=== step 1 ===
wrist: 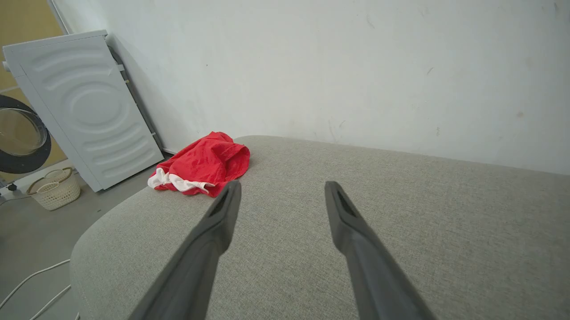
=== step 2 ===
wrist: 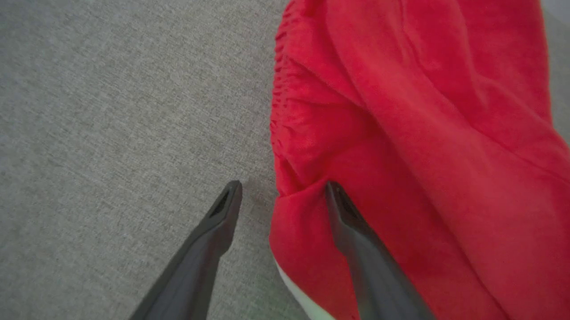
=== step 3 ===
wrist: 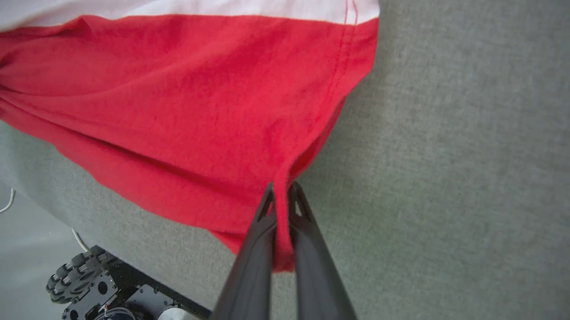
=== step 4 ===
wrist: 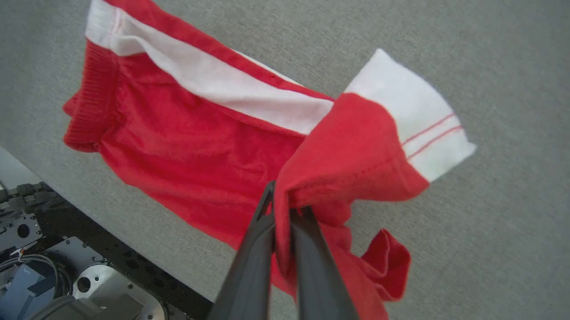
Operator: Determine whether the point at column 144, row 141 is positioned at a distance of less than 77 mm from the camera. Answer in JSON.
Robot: {"estimate": false}
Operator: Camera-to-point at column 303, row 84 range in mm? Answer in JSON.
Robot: {"estimate_mm": 171}
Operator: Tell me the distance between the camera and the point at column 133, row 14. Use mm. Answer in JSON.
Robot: {"estimate_mm": 114}
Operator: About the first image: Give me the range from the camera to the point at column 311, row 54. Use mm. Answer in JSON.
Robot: {"estimate_mm": 564}
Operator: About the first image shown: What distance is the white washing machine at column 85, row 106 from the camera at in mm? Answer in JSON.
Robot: {"estimate_mm": 1288}
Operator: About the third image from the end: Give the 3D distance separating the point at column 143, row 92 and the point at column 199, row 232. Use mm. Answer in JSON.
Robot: {"estimate_mm": 83}
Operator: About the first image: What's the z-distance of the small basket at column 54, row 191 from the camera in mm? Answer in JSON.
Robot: {"estimate_mm": 1427}
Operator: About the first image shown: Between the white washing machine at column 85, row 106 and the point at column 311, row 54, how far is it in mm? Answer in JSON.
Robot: {"estimate_mm": 1461}
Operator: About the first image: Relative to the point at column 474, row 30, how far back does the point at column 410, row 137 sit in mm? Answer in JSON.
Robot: {"estimate_mm": 155}
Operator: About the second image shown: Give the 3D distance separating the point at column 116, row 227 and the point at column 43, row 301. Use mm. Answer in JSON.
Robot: {"estimate_mm": 57}
